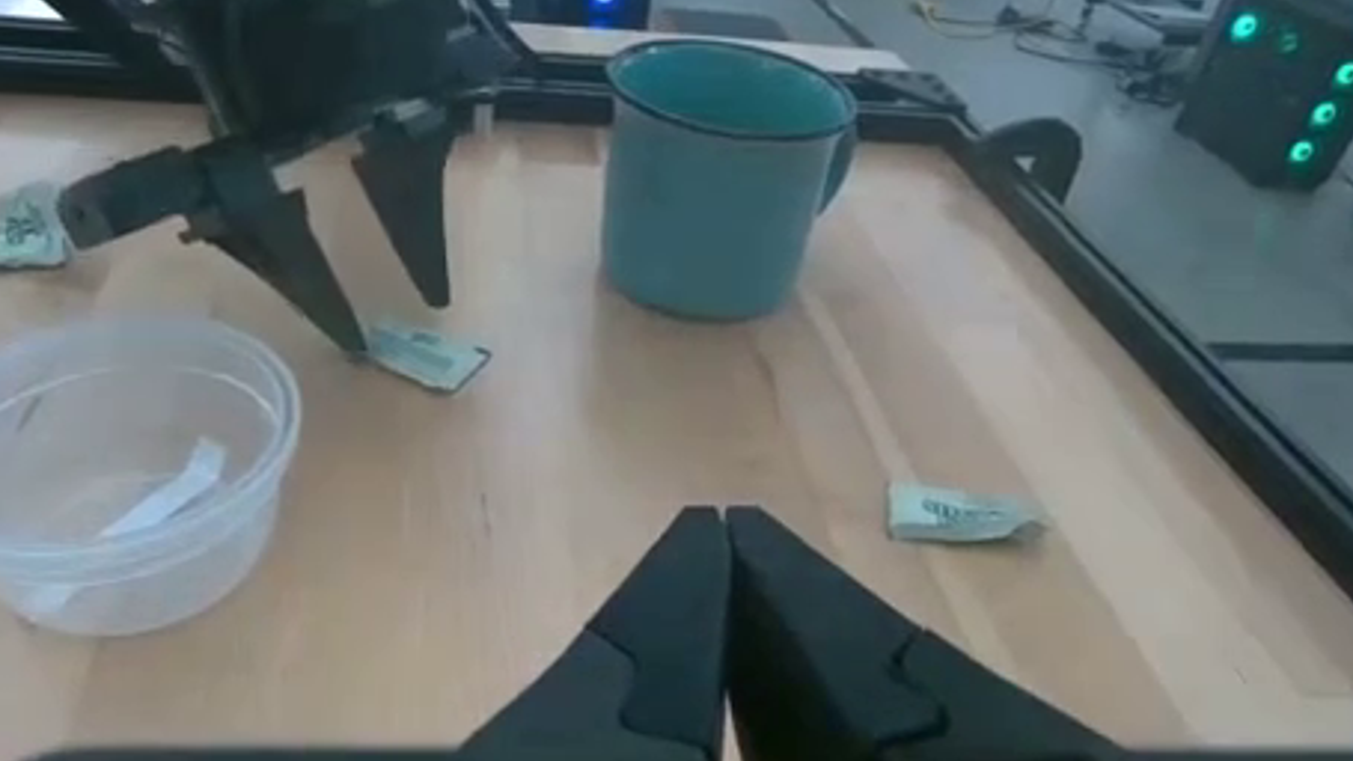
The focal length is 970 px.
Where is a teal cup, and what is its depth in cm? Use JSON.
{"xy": [732, 138], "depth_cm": 39.1}
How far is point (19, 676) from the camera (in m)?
0.268
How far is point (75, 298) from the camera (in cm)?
40.6
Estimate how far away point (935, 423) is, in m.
0.411
